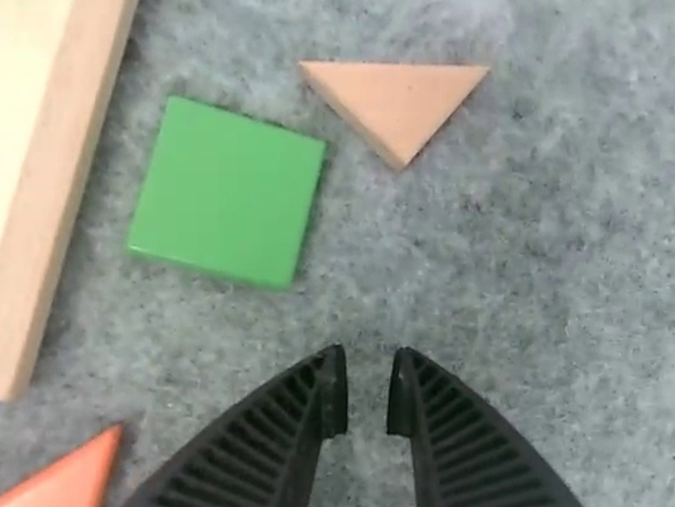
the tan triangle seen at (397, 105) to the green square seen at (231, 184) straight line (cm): 4
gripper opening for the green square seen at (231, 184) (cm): 3
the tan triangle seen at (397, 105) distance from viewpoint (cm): 13
